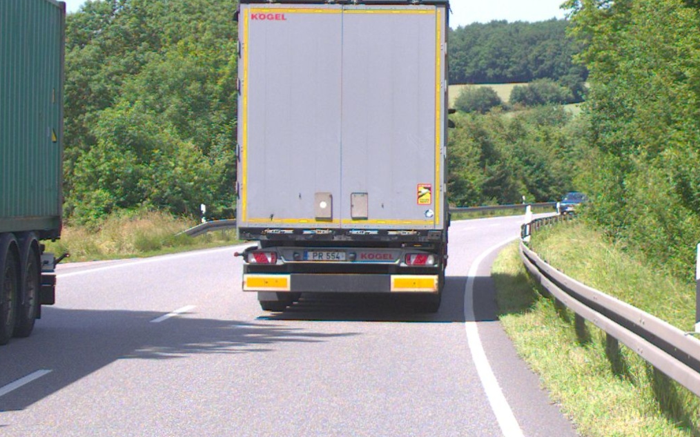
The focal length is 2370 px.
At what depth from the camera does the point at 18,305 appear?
23.1 m

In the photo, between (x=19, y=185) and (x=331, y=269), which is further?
(x=331, y=269)

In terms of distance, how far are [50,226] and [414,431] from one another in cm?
1047

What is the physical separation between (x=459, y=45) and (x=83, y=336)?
5913 mm

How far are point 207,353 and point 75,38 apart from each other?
5255 mm

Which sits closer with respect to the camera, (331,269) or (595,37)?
(331,269)

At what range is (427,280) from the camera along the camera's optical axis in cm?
2783

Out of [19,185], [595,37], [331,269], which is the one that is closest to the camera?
[19,185]

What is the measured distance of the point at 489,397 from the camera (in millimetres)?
18053

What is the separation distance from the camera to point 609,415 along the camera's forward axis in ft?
52.6

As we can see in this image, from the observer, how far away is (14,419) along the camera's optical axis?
1605cm

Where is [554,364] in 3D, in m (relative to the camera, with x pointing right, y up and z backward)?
(1.85, -1.31, -21.32)

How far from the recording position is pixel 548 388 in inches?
754

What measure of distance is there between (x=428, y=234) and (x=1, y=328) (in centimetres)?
632

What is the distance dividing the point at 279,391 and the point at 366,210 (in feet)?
30.3

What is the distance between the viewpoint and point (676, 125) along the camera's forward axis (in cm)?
5258

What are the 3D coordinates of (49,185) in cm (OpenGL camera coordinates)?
(-315, 34, -2479)

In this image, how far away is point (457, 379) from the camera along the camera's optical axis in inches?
788

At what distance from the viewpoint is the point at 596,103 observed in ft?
188

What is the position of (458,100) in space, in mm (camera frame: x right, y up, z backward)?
(1277, 1373, -27706)

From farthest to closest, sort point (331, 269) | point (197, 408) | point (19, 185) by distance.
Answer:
point (331, 269) > point (19, 185) > point (197, 408)

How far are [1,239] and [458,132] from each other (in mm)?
7144
